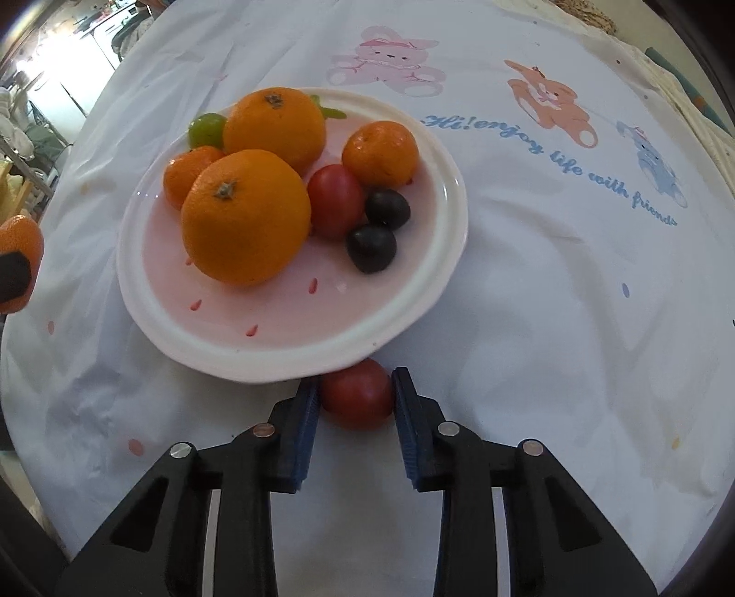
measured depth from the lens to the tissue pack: Tissue pack not found.
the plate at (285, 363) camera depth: 10 centimetres.
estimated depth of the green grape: 13 centimetres.
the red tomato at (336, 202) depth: 13 centimetres.
